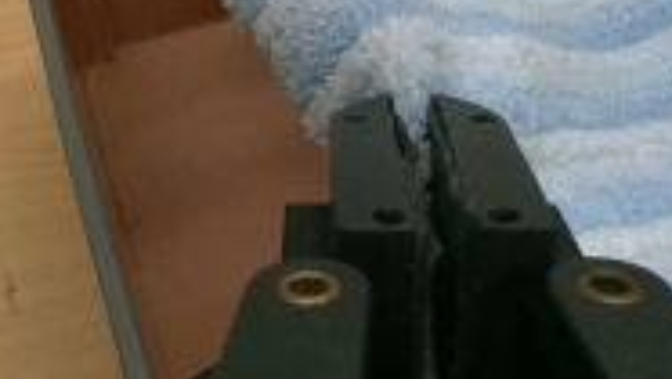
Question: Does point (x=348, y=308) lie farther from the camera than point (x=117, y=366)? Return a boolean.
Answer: false

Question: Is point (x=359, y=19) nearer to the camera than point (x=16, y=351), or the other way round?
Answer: point (x=359, y=19)

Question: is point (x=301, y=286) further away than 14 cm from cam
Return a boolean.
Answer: false

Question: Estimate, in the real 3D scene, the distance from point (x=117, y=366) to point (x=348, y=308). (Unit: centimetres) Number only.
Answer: 18.4

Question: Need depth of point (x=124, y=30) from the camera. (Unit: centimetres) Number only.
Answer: 30.7

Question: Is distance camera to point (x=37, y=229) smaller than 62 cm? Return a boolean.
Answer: true

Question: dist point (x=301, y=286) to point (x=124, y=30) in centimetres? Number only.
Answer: 26.0

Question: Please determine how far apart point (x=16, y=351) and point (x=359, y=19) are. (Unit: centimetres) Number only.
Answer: 17.0

